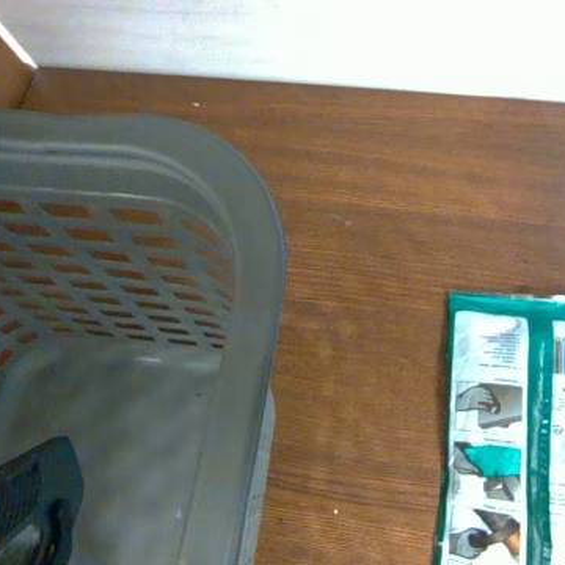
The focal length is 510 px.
<question>The packet located at (537, 360) stays where it is. Does the grey basket located at (58, 244) need to be moved left or right to reach it?</question>
<answer>Right.</answer>
<question>Please state whether the packet located at (537, 360) is down or up from the grey basket located at (58, 244) in the image frame.</question>
<answer>Down.</answer>
<question>Is the packet located at (537, 360) a place that the grey basket located at (58, 244) reaches by moving closer to the camera or farther from the camera?</question>
<answer>Farther.</answer>
